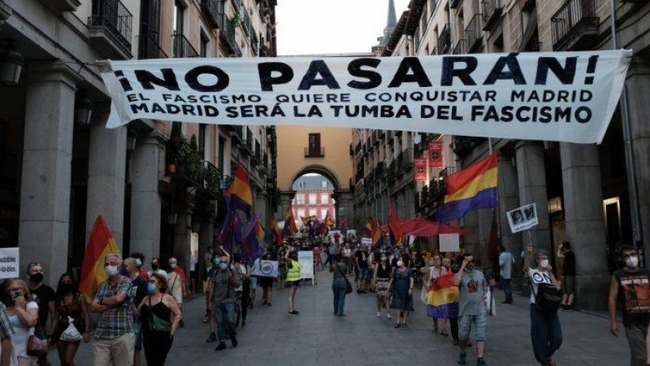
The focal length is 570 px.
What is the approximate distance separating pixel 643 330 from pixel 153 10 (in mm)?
15706

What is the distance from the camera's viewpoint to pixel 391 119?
7004 millimetres

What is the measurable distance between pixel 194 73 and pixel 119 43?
7.52 m

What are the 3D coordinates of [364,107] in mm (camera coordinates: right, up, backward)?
(485, 924, -7035)

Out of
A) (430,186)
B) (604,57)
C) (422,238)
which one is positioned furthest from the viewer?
(422,238)

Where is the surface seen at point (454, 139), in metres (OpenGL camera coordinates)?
(6.44, 2.16, -28.42)

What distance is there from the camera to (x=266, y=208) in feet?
155

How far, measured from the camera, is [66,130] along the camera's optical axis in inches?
464

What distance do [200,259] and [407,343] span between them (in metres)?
16.1

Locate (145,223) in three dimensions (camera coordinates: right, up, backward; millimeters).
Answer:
(-5476, -1224, -17406)

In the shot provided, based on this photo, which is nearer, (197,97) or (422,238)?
(197,97)

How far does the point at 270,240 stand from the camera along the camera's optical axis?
35906 mm

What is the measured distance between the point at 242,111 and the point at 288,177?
65525 mm

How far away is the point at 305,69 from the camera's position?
7086mm

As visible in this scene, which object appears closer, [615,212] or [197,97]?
[197,97]

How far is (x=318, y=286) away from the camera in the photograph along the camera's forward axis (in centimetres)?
2580

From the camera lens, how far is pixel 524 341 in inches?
436

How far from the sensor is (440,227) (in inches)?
619

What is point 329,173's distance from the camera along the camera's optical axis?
73688 millimetres

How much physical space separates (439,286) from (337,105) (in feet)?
18.9

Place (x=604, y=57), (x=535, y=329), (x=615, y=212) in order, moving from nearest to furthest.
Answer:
1. (x=604, y=57)
2. (x=535, y=329)
3. (x=615, y=212)

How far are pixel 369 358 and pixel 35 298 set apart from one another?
5.24 m

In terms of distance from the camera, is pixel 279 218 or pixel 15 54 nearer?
pixel 15 54
